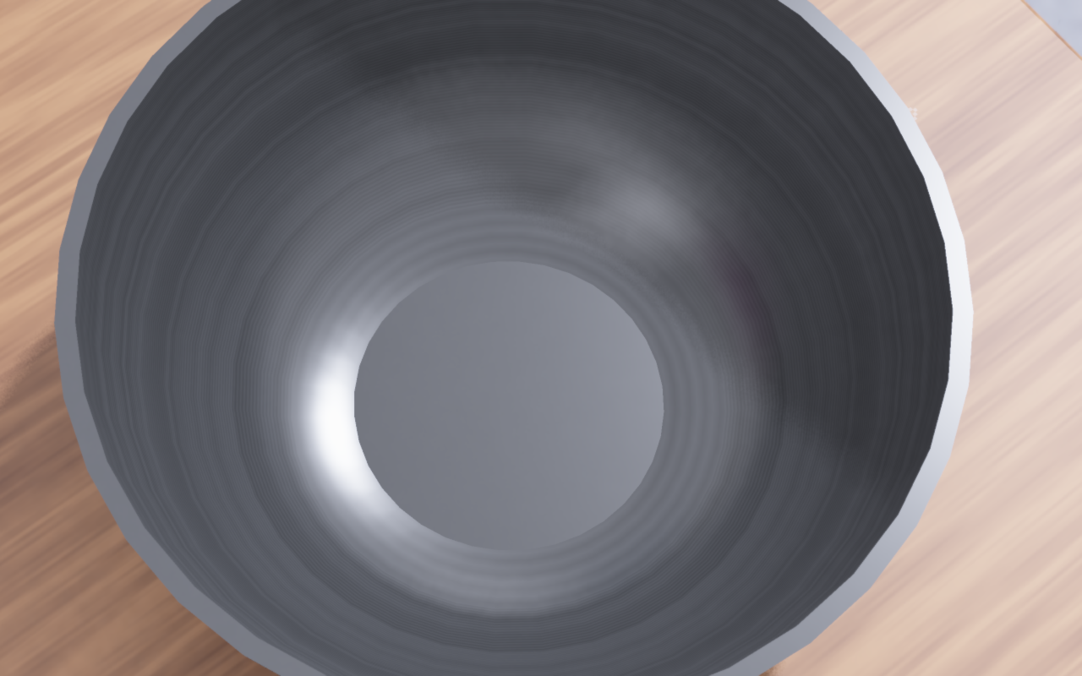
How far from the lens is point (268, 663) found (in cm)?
26.7

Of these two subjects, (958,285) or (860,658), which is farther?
(860,658)

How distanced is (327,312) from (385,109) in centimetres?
3.6

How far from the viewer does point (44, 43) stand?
1.197ft

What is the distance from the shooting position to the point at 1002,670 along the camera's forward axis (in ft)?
1.069

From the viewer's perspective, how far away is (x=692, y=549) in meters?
0.322

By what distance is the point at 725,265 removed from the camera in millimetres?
340

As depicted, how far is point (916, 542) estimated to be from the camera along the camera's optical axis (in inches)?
13.14

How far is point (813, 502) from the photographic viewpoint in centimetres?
31.2

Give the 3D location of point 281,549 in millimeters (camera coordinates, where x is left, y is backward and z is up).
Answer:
(41, -313, -34)

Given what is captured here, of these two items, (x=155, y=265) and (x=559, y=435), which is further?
(x=559, y=435)

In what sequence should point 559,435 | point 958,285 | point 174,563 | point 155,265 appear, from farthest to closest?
point 559,435 → point 155,265 → point 958,285 → point 174,563

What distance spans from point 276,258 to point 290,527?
0.048 metres

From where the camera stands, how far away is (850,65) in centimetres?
30.8

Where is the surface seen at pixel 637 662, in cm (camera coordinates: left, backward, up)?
(-1.5, -30.1, -5.0)

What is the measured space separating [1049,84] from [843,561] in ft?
0.409

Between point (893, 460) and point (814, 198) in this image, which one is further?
point (814, 198)

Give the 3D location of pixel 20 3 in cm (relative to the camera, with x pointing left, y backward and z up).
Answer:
(9.7, -36.8, 6.3)

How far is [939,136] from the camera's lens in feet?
1.197

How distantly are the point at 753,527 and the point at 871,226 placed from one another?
52mm

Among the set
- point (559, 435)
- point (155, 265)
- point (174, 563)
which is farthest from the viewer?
point (559, 435)

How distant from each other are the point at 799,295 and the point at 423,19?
0.258 ft

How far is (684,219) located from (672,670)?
0.284 ft
